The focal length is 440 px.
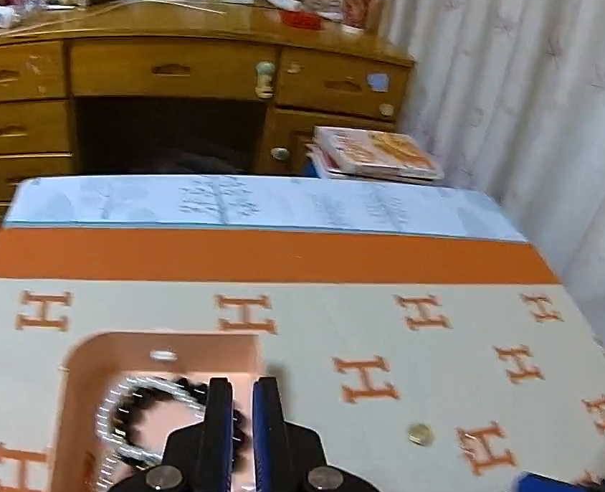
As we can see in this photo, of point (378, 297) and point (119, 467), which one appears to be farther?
point (378, 297)

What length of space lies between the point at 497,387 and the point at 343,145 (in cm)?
64.7

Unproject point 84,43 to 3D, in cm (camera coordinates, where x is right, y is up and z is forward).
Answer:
(-47.8, 48.1, 85.0)

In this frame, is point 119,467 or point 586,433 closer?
point 119,467

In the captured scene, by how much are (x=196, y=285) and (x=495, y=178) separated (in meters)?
0.688

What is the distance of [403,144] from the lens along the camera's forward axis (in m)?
0.990

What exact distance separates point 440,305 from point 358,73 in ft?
2.540

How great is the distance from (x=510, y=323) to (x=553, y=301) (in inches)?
3.95

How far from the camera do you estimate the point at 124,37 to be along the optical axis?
868 millimetres

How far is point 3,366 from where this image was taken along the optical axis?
0.896 feet

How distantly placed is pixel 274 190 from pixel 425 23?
2.609ft

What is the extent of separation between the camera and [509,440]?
32.1cm

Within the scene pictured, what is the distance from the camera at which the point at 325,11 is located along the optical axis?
1.248 m

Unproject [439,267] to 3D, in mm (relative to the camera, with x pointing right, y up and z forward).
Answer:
(156, -22, 483)

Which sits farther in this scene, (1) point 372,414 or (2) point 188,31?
(2) point 188,31

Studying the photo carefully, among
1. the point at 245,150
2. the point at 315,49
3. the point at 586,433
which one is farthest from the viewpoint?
the point at 245,150

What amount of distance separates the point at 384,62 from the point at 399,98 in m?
0.108

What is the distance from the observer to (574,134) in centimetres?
61.0

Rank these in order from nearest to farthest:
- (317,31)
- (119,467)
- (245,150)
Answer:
(119,467) < (317,31) < (245,150)

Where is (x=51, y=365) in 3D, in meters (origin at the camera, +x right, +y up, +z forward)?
(-0.189, -0.089, 0.286)

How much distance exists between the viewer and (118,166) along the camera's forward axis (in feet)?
3.919

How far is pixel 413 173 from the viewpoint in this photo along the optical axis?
896 mm

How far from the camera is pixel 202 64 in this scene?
0.949 metres
